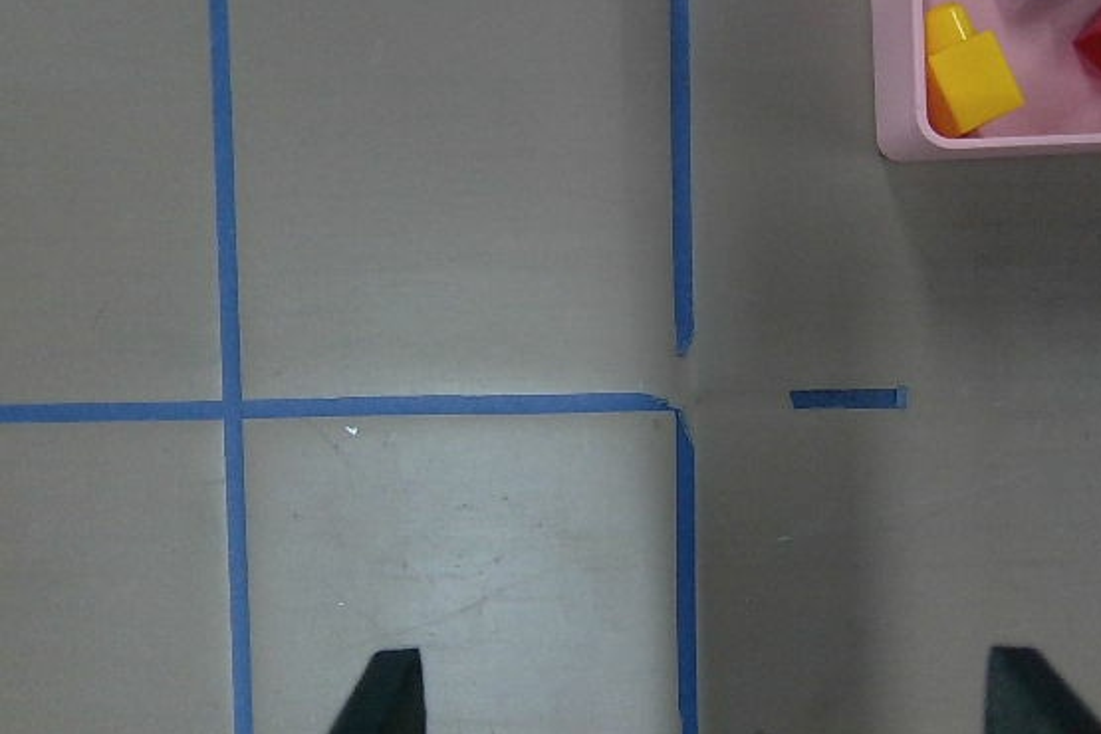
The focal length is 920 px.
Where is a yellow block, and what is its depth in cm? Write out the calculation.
Location: (971, 70)
Edge pixels: (932, 10), (984, 124)
Span in pixels = √((984 − 932)² + (124 − 10)²) = 125 px
Physical span ≈ 5.8 cm
Depth = focal length × physical span ÷ span in pixels = 920 × 5.8 ÷ 125 = 42.7 cm
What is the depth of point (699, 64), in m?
0.479
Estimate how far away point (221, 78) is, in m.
0.481
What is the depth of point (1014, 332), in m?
0.484
